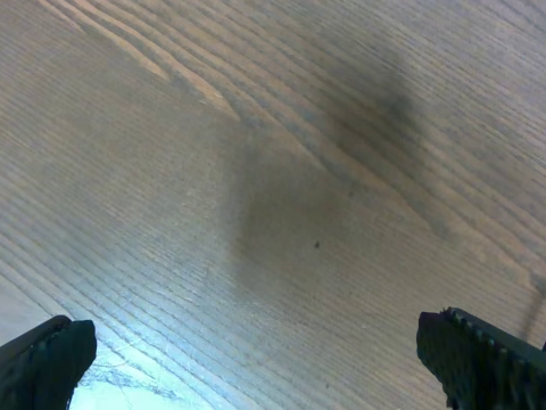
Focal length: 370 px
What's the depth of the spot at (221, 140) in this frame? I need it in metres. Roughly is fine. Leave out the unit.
0.26
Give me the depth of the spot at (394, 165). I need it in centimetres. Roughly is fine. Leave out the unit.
28
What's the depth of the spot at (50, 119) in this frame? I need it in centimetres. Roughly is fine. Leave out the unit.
25
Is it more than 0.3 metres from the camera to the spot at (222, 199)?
no
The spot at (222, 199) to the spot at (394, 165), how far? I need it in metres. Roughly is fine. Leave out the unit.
0.13
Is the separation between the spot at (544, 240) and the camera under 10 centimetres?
no
